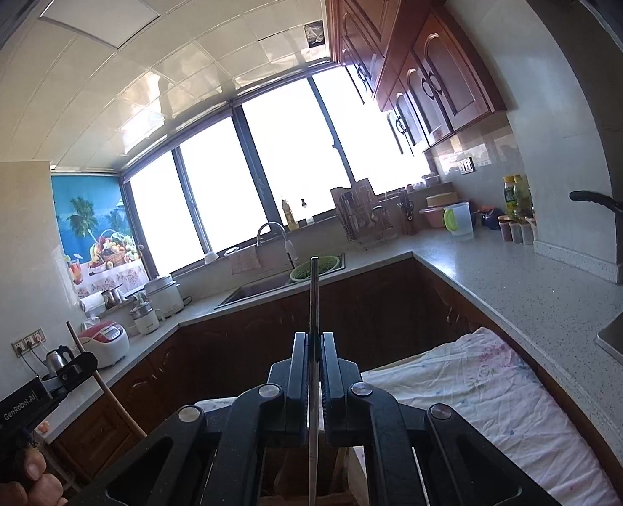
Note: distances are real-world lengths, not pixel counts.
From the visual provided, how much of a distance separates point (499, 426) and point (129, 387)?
4.469 ft

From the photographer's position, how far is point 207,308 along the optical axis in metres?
1.53

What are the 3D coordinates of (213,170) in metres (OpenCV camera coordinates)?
(-0.820, -0.704, 2.001)

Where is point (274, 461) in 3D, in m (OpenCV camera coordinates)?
(-0.043, 0.238, 0.225)

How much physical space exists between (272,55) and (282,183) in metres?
1.01

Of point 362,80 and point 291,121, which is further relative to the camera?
point 291,121

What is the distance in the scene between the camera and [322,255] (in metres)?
1.73

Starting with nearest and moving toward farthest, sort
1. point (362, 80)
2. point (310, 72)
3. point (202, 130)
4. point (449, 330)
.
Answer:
point (449, 330) → point (362, 80) → point (310, 72) → point (202, 130)

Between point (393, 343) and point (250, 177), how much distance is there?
158.5 centimetres

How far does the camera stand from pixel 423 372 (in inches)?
17.30

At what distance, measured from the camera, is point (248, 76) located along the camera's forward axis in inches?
63.58

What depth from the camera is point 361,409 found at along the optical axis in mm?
68

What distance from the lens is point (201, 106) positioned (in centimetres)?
179.5

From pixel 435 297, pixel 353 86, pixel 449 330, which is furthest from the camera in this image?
pixel 353 86

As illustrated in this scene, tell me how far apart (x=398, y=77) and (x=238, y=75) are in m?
1.16

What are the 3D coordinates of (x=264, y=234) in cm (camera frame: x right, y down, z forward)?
(-34.9, -14.0, 191.7)

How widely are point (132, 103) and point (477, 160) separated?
2132 mm

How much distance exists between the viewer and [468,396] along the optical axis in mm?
329

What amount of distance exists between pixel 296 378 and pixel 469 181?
64.99 inches

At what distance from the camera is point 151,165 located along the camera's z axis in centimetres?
203.2

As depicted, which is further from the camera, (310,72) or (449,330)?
(310,72)

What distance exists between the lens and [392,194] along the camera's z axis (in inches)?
64.27

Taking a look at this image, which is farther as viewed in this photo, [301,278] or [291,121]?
[291,121]
